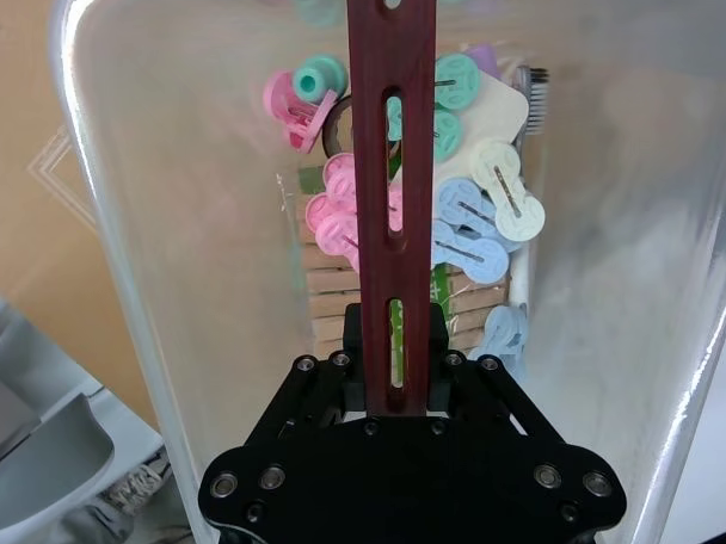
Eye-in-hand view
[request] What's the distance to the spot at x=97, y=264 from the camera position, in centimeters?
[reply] 43.8 cm
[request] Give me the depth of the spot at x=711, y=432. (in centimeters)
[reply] 41.2 cm
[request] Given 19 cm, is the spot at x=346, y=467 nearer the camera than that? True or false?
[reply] true
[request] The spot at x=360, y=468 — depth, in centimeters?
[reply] 11.1 cm
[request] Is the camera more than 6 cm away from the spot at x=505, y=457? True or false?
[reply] true
